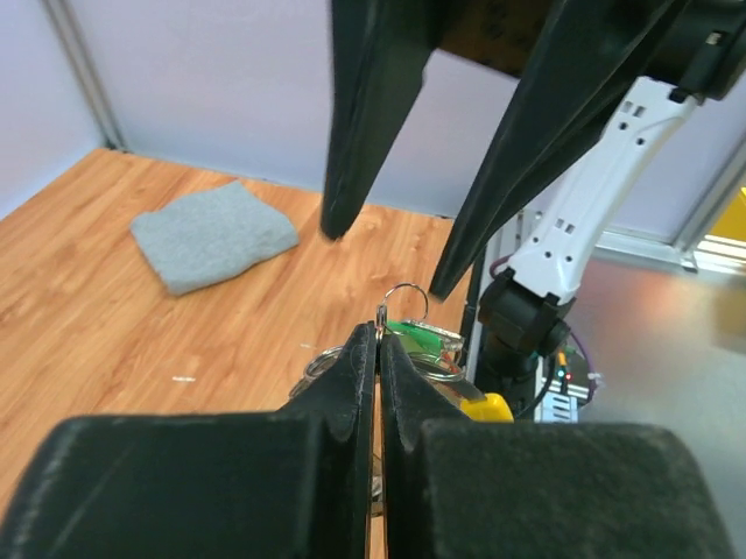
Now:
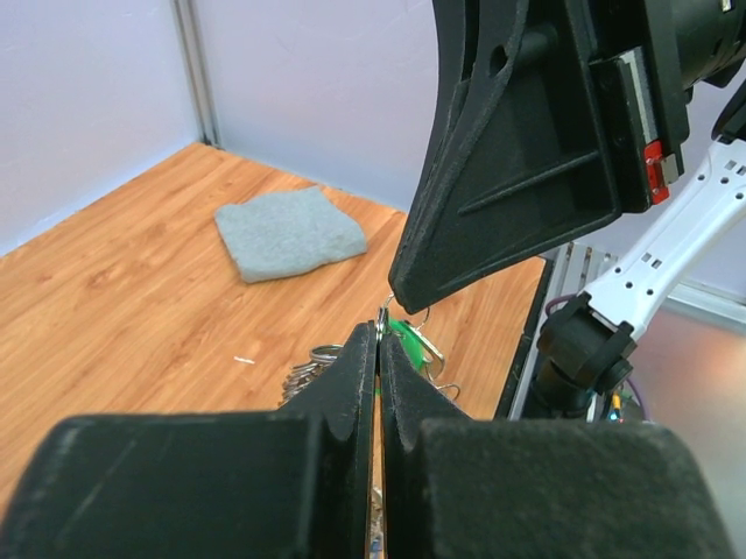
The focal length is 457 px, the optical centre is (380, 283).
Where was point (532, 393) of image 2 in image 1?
[481, 363]
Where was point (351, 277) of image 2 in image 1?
[286, 273]
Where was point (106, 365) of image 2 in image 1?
[29, 410]
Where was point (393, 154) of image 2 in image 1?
[313, 137]
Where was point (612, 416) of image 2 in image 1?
[559, 373]
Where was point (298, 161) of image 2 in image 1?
[215, 155]
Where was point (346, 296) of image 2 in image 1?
[284, 293]
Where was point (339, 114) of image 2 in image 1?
[250, 101]
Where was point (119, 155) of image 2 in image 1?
[8, 174]
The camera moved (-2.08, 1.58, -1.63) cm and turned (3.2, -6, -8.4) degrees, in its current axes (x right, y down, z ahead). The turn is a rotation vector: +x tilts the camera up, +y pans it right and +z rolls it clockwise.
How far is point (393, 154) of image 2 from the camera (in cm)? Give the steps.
In image 1: (313, 137)
Lens distortion: small
Without the rotation = (313, 137) rotated by (-3.2, 6, 8.4) degrees = (381, 161)
Disparity in x = 381 - 393 = -12 px
Pixels from centre = 381 - 380 = 1 px
Depth = (focal length * move right - pixels from centre * move ahead) / disparity = (457 * (-2.08) - 1 * (-1.63)) / (-12) = (-950.56 - (-1.63)) / (-12) = -948.93 / (-12) = 79.1 cm
